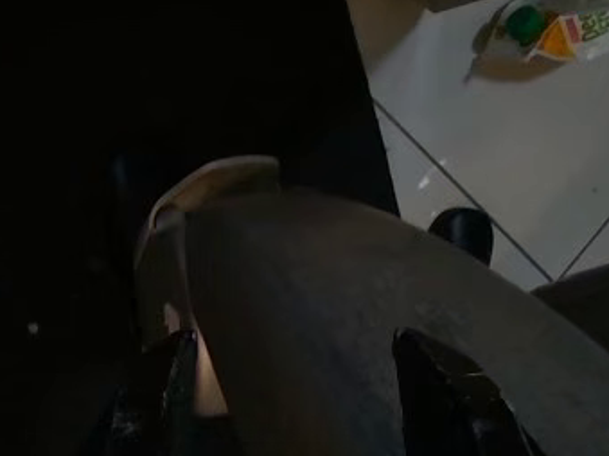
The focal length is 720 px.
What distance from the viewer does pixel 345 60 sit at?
64.7 centimetres

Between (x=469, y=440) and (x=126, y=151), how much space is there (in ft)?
1.776

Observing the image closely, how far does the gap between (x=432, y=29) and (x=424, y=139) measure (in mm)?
97

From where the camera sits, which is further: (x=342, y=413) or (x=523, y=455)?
(x=342, y=413)

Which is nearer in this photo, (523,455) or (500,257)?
(523,455)

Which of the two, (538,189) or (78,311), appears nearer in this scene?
(78,311)

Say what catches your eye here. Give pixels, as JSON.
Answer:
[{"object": "carton", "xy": [582, 17]}]

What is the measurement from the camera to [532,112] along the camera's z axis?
2.339ft

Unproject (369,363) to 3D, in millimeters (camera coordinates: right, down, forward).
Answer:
(12, 25, 135)

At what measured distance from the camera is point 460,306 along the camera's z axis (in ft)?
0.429

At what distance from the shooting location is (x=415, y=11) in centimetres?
65.8

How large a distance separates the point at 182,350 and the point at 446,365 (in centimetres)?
3.5

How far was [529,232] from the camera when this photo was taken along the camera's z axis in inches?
28.97

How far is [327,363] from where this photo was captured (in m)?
0.136

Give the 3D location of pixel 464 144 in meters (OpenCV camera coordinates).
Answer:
(0.149, -0.078, 0.696)

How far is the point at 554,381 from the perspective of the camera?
0.410ft

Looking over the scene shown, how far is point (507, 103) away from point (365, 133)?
14.5 cm

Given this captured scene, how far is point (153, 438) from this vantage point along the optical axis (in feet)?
0.262
